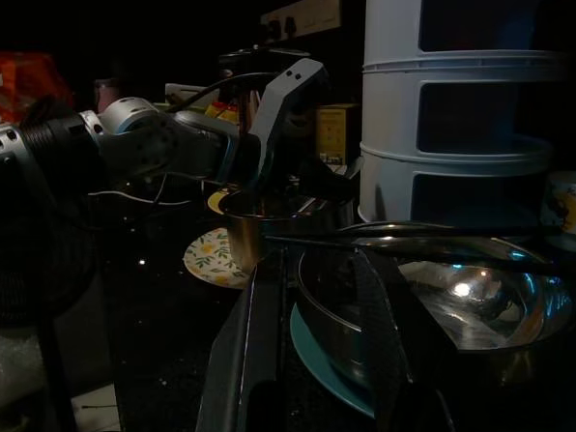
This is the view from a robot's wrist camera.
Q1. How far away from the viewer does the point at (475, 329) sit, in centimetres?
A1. 25.8 cm or so.

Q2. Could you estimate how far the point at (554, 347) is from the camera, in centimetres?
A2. Roughly 19.7 cm.

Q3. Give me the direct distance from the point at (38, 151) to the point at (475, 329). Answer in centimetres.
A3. Looks like 31.7 cm.

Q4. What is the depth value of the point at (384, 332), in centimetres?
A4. It's roughly 8.0 cm from the lens.

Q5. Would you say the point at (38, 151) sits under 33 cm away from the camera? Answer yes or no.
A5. Yes.

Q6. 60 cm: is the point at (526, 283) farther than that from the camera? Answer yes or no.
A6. No.

